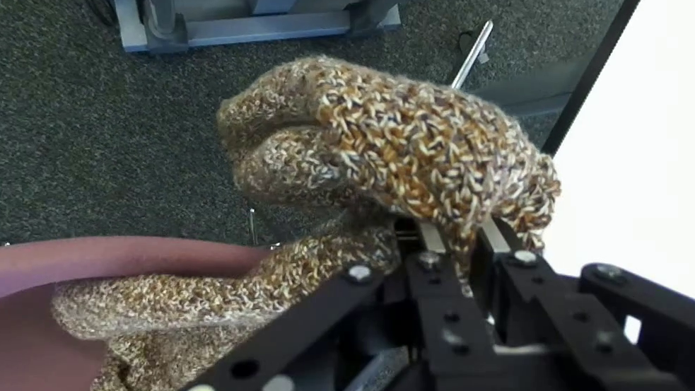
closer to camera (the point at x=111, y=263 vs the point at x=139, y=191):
The point at x=111, y=263.
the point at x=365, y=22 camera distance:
104.9 centimeters.
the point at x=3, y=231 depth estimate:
96.4 centimeters.
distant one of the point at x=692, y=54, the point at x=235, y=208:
The point at x=235, y=208.
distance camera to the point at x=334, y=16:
106.4 centimeters.
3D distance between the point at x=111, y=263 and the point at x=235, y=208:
77.4 centimeters.
